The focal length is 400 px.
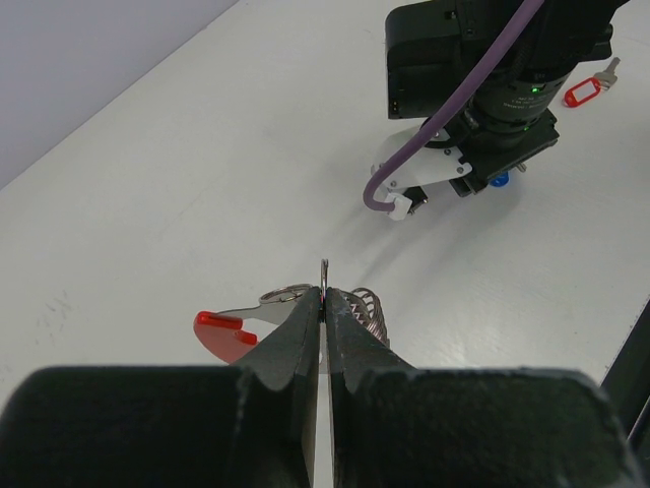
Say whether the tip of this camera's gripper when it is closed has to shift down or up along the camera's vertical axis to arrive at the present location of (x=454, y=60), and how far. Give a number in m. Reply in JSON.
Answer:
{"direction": "up", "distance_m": 0.136}

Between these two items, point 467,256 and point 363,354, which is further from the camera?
point 467,256

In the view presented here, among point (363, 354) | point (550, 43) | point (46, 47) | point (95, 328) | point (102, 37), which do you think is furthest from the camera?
point (102, 37)

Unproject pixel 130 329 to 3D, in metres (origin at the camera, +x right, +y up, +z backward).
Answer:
(-0.207, -0.084, -0.417)

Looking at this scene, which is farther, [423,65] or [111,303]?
[111,303]

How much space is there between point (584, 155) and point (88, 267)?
22.54 inches

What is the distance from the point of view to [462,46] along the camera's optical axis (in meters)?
0.235

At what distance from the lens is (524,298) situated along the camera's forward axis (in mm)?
368

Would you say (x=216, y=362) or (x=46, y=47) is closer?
(x=216, y=362)

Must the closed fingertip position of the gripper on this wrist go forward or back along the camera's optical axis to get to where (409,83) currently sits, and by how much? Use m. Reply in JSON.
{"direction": "forward", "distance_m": 0.110}

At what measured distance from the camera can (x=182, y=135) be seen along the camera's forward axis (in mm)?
539

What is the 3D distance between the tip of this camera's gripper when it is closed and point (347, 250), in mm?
272

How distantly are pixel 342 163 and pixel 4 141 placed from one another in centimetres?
44.7

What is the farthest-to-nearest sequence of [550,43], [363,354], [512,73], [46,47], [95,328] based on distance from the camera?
[46,47] → [95,328] → [512,73] → [550,43] → [363,354]

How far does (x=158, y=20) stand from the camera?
1.925 ft

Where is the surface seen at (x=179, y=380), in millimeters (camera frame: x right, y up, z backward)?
(-13, -11, -34)

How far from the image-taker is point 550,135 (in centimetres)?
33.4

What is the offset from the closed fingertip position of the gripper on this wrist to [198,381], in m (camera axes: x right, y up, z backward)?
(-0.009, 0.006, 0.116)

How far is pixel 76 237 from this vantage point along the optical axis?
48.6 centimetres

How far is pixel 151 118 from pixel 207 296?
0.302 meters

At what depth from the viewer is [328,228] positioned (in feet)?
1.432

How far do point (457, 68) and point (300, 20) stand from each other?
0.456 m

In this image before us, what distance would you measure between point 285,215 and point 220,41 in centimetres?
35.6

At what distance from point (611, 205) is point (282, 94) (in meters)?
0.415

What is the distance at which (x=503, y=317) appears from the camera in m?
0.363

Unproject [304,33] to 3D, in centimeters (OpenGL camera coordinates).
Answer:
(-3.5, 32.9, -60.0)

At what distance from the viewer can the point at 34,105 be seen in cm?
52.2
